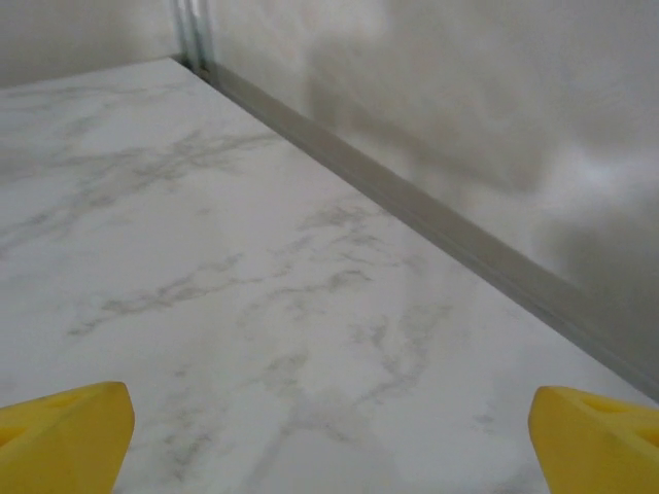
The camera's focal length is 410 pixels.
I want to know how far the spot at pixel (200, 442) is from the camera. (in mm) About 167 mm.
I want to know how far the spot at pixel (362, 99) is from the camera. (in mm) About 347 mm.
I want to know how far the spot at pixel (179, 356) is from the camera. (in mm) About 195 mm.
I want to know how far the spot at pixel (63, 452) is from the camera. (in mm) About 71 mm.
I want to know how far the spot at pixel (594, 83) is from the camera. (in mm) About 212 mm.
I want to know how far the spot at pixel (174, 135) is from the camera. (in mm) About 350 mm.
